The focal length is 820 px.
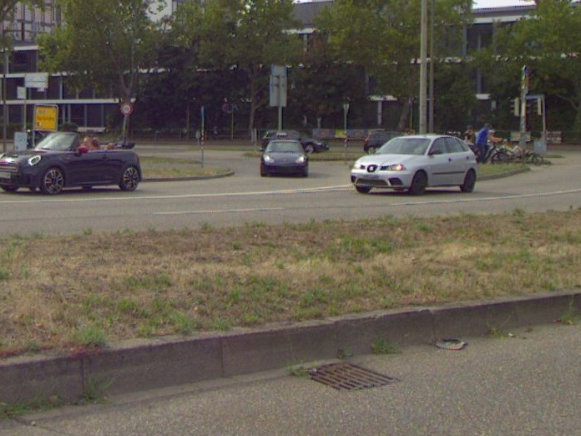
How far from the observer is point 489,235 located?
32.7 feet

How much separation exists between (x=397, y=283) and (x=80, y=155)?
1258 centimetres

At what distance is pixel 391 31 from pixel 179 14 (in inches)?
752

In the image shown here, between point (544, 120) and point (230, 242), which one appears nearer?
point (230, 242)

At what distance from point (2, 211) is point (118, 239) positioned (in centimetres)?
428

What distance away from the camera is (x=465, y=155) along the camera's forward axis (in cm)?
2233

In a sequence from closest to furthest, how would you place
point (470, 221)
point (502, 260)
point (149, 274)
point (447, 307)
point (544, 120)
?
point (149, 274) < point (447, 307) < point (502, 260) < point (470, 221) < point (544, 120)

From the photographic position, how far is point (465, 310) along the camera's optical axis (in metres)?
6.96

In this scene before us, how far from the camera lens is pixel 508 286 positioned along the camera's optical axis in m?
7.53

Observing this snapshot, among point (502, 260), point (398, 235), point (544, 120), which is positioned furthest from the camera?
point (544, 120)

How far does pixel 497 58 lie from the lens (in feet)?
205

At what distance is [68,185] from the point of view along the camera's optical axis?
59.6 feet

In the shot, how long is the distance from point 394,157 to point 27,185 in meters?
8.85

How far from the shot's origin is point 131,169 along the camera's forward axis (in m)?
20.1

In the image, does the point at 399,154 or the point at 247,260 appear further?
the point at 399,154

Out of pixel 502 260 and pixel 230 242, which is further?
pixel 502 260

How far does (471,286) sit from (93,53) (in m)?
67.5

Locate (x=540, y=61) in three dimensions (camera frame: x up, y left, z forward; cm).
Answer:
(1039, -1652, 6023)

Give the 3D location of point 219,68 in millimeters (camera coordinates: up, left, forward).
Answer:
(12377, 6101, 70781)

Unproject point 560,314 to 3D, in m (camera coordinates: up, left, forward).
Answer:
(-0.75, -2.21, 7.71)

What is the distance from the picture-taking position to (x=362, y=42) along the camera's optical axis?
6135 cm

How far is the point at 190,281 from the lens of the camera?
6.26 meters

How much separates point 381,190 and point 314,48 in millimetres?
48796
